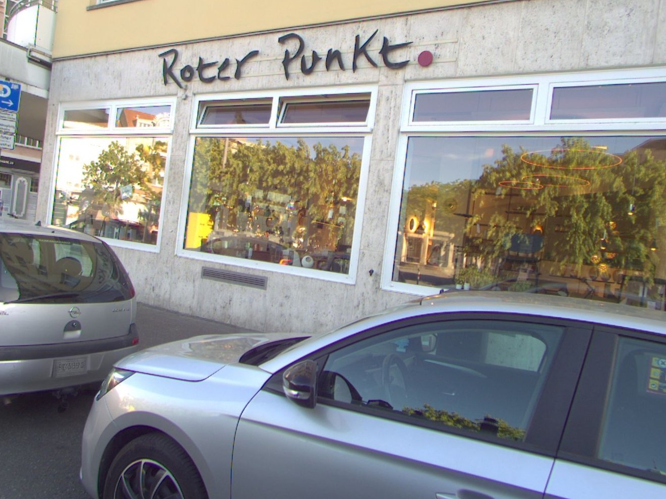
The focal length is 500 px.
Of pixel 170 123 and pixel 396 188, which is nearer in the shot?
pixel 396 188

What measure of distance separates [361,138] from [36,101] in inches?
301

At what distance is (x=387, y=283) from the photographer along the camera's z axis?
21.3 feet

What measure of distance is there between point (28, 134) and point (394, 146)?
1329 centimetres

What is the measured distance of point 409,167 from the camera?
6755mm

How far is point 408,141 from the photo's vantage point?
254 inches

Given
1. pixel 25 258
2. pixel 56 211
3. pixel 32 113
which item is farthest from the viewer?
pixel 32 113

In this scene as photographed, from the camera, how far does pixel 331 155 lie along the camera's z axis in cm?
1255

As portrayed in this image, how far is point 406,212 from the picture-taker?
660 centimetres

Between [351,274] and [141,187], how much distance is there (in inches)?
415

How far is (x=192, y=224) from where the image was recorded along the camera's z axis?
8.31m

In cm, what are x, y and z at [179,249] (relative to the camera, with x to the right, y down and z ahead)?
(-255, 0, 807)

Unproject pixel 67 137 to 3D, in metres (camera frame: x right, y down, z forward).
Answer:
(-5.26, -2.14, 9.47)

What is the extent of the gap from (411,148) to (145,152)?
10.7 meters

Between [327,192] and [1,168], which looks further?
[1,168]

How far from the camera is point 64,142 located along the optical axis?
9757 mm

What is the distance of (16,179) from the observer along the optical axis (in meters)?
24.2

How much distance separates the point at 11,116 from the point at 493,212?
16.2m

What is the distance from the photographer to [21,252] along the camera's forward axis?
336 cm

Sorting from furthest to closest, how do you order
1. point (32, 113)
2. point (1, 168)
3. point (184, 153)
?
1. point (1, 168)
2. point (32, 113)
3. point (184, 153)

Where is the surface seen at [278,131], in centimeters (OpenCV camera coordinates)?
(-82, -168, 728)

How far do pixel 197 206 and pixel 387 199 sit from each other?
3547 millimetres

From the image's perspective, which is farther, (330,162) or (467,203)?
(330,162)
